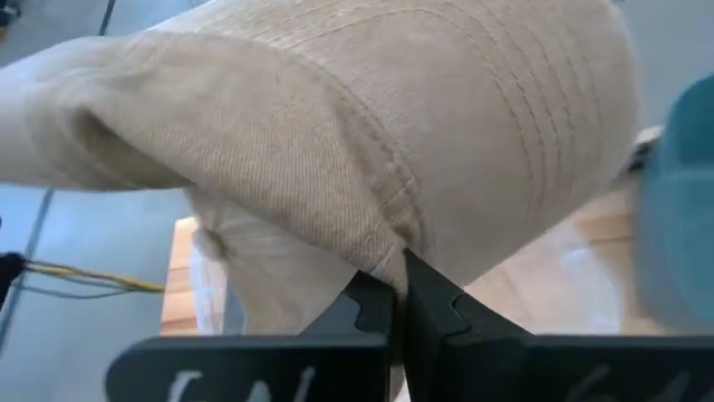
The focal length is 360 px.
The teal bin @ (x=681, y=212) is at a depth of 12.2 inches.
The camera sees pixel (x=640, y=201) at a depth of 12.9 inches.
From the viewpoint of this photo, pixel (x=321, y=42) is 4.0 inches away.
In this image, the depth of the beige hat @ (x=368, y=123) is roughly 3.7 inches.
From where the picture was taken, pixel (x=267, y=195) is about 3.2 inches away.
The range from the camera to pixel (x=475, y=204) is 4.7 inches.
